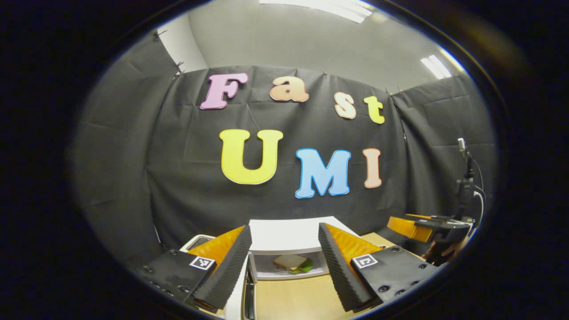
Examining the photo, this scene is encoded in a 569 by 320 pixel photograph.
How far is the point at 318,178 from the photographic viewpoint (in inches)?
31.52

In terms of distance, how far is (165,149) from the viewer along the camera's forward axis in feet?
2.03

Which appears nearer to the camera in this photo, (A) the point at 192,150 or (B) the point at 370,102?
(A) the point at 192,150

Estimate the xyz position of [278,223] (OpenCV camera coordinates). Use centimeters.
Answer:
(-2.5, 31.0, 57.8)

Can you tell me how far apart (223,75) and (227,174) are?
0.85m

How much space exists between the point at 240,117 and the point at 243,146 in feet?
0.70

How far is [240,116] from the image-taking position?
782 millimetres

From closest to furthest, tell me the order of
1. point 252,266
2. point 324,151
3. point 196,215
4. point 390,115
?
point 252,266, point 196,215, point 324,151, point 390,115

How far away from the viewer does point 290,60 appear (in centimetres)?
183.7

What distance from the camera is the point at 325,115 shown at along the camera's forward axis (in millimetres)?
869

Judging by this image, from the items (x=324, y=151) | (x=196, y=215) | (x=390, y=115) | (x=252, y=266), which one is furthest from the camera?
(x=390, y=115)

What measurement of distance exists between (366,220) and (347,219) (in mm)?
166

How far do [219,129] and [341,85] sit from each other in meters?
1.01

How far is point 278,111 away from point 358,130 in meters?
0.58

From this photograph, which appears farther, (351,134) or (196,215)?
(351,134)

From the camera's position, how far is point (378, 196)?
2.744ft

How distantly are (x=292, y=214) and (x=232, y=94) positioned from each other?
0.92 metres

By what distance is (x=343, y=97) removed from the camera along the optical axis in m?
0.92

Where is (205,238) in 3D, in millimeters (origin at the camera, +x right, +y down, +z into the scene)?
(-364, 397, 496)

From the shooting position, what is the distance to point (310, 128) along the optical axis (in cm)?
83.9

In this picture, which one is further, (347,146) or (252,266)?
(347,146)

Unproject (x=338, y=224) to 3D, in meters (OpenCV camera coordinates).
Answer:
(0.242, 0.313, 0.546)

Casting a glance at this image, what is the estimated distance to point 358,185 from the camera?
0.83 metres
